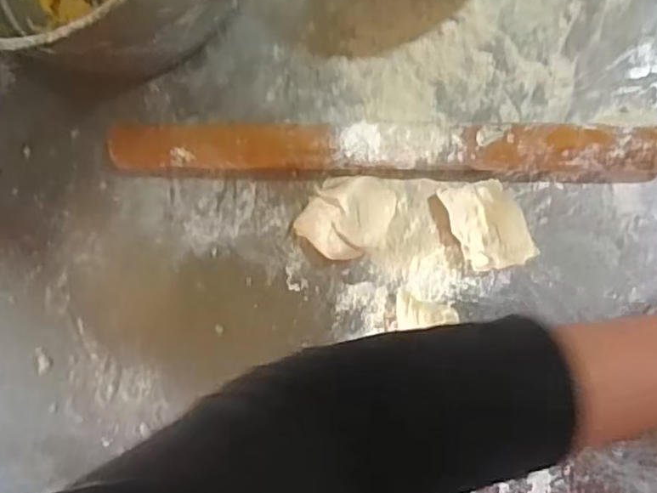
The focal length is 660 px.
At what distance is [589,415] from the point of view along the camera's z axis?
28.6cm

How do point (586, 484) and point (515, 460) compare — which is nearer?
point (515, 460)

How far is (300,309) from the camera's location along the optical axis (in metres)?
0.475

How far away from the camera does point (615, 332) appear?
0.948 feet

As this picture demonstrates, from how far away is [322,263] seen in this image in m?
0.473

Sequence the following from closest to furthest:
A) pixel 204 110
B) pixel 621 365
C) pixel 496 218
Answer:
pixel 621 365
pixel 496 218
pixel 204 110

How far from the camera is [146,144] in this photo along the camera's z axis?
0.470 m

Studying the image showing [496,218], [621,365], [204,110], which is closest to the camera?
[621,365]

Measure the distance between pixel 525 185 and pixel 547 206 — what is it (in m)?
0.021

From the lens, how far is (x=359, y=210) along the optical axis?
437mm

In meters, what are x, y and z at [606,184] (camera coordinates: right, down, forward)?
(0.188, -0.041, 0.428)

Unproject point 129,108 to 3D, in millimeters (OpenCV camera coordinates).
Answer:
(-138, -97, 506)

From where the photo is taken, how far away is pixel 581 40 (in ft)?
1.422

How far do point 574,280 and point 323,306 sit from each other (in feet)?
0.577

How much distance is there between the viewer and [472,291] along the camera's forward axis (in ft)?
1.475

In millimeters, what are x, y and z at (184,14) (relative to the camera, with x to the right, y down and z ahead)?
(-86, -143, 440)

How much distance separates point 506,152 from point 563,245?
76 mm

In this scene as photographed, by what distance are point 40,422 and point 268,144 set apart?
273 mm

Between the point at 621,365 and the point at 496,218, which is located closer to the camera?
the point at 621,365

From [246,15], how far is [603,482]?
0.409 m

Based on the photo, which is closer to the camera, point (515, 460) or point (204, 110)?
point (515, 460)

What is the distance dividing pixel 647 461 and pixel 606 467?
28mm

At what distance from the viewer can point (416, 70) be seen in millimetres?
458
